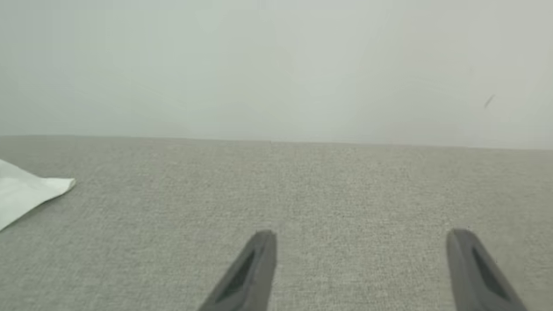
[request] Work out whether the spot at pixel (x=345, y=240) or the spot at pixel (x=367, y=151) is the more distant one.
A: the spot at pixel (x=367, y=151) B: the spot at pixel (x=345, y=240)
[reply] A
[request] farther from camera: the spot at pixel (x=532, y=171) or the spot at pixel (x=230, y=126)?
A: the spot at pixel (x=230, y=126) B: the spot at pixel (x=532, y=171)
[reply] A
[request] how far away is the spot at pixel (x=532, y=171) from the spot at pixel (x=273, y=0)
A: 93.9 centimeters B: 162.1 centimeters C: 31.5 centimeters D: 54.4 centimeters
[reply] C
[request] In this image, which is closer: the spot at pixel (x=111, y=213) or the spot at pixel (x=372, y=124)?
A: the spot at pixel (x=111, y=213) B: the spot at pixel (x=372, y=124)
[reply] A
[request] Depth to the spot at pixel (x=273, y=0), please.
A: 8.0 centimeters B: 48.3 centimeters C: 26.5 centimeters D: 14.6 centimeters
[reply] B
[request] I need the actual distance from the spot at pixel (x=230, y=126) to the spot at pixel (x=372, y=124), not the on-screen one.
A: 29.3 centimeters B: 17.2 centimeters C: 5.9 centimeters D: 10.1 centimeters
[reply] B
